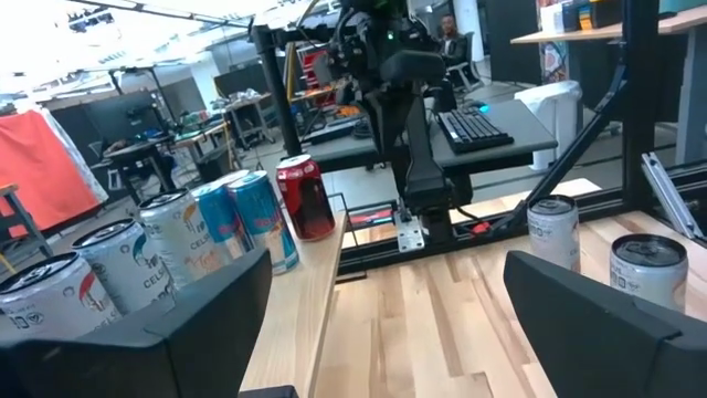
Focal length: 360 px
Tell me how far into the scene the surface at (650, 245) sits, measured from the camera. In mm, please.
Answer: I'd estimate 330 mm.
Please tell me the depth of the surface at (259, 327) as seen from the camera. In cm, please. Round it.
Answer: Roughly 10 cm.
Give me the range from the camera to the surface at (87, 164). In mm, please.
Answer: I'd say 4249 mm.
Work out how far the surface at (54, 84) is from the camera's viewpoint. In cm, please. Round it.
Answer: About 422 cm.
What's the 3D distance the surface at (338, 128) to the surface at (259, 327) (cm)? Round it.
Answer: That's roughly 117 cm.
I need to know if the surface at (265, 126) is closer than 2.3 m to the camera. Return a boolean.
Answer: False
